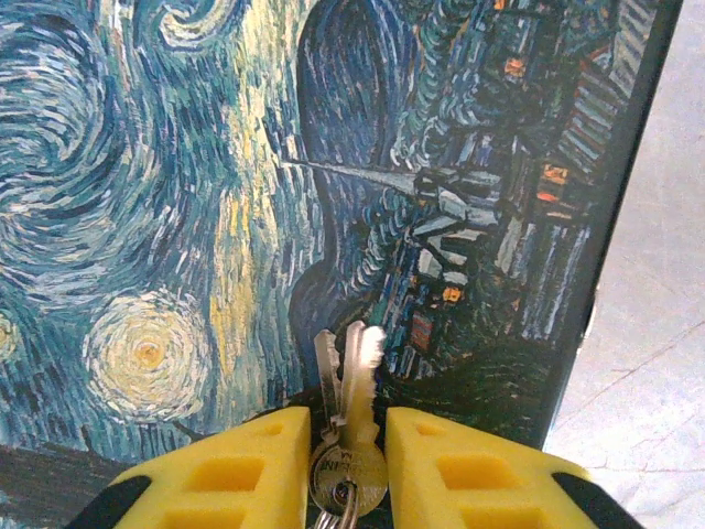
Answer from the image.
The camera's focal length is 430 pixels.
Between the painted lid located at (166, 165) and the key located at (364, 357), how far is it? Answer: 0.062 m
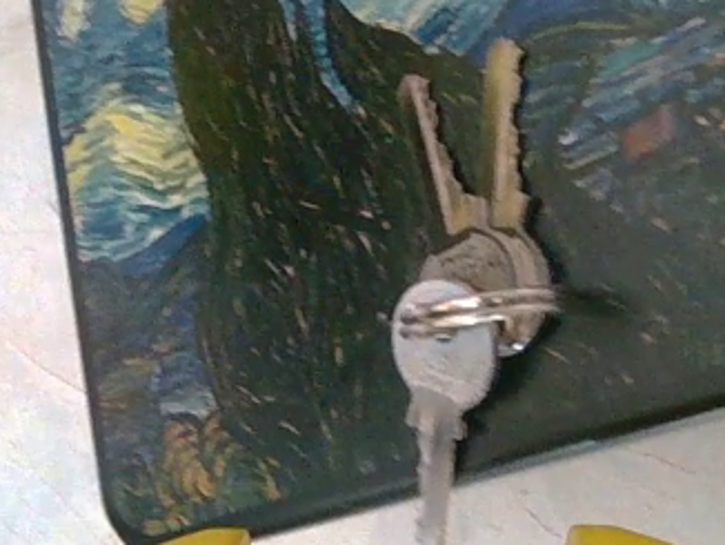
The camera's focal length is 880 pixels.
Between the starry-painted black box located at (247, 152) and the surface at (316, 10), how far is it? Answer: 0.025 m
